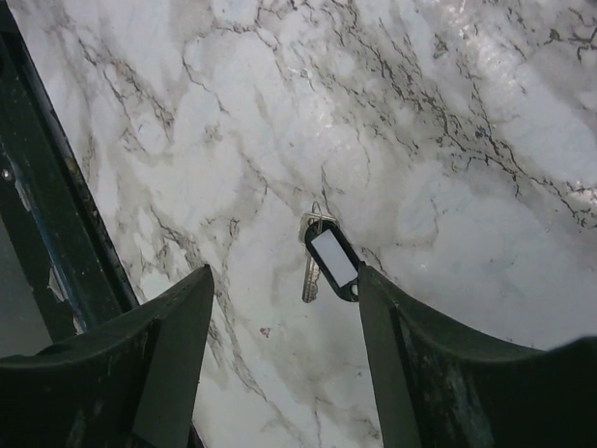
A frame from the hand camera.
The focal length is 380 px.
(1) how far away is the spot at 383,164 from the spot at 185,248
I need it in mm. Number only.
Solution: 153
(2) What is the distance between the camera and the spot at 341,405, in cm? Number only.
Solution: 21.9
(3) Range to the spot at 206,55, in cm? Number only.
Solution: 23.6
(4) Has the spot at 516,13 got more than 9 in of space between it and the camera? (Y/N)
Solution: N
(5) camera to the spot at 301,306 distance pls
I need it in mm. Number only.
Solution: 224
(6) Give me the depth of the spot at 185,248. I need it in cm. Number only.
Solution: 26.8
